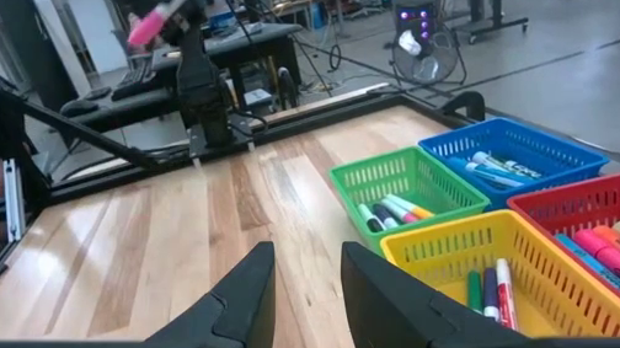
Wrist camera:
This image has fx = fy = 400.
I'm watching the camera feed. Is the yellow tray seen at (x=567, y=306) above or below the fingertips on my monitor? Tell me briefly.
The yellow tray seen at (x=567, y=306) appears below the fingertips in the photo.
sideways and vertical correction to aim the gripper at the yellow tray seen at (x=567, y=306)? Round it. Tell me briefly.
19 cm right and 12 cm down, roughly.
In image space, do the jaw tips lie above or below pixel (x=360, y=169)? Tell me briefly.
In the photo, the jaw tips are below pixel (x=360, y=169).
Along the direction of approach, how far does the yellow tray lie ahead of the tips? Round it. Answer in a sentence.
I'd say 13 cm.
